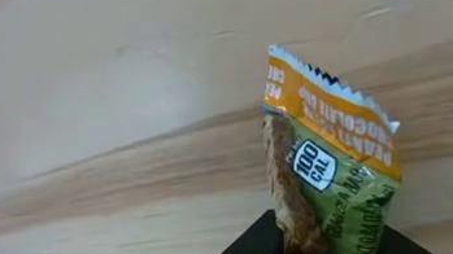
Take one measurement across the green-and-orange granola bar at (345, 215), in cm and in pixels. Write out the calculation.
Real span ≈ 2.1 cm
Endpoints: (275, 215), (384, 215)
Span in the image = 384 - 275 = 109 px
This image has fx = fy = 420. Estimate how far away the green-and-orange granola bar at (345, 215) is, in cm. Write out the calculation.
Depth = focal length * real span / span in the image = 420 * 2.1 / 109 = 8.1 cm
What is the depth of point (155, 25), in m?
0.10
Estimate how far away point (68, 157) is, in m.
0.12
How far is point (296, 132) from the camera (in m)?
0.08
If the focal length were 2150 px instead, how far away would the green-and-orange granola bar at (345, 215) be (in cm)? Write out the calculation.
Depth = focal length * real span / span in the image = 2150 * 2.1 / 109 = 41.4 cm
